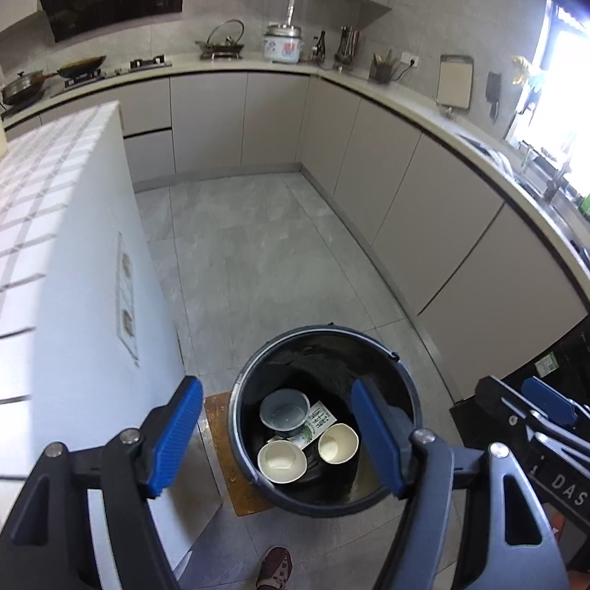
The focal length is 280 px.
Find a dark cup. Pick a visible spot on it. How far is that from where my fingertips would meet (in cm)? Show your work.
Where the fingertips would meet: pixel (273, 381), depth ≈ 13.1 cm
Dark cup: pixel (285, 409), depth ≈ 46.7 cm
Ahead = object depth - fingertip depth = 46.7 - 13.1 = 33.6 cm
Right of the fingertips ≈ 2.0 cm
Down from the fingertips ≈ 14.2 cm
Total distance = √(ahead² + right² + down²) = √(33.6² + 2.0² + 14.2²) = 36.5 cm
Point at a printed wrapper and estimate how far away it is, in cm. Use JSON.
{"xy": [317, 420], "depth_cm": 48.5}
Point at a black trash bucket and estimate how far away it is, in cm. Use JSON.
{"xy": [412, 404], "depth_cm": 31.4}
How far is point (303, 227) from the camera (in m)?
1.513
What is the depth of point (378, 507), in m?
0.766
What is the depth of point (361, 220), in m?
1.373
